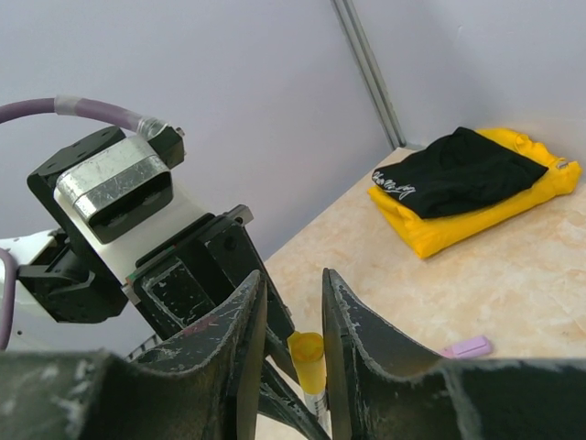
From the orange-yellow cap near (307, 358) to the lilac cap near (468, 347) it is 42.5cm.
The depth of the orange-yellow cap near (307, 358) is 14.3cm.
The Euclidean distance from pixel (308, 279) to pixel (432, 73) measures 48.1cm.
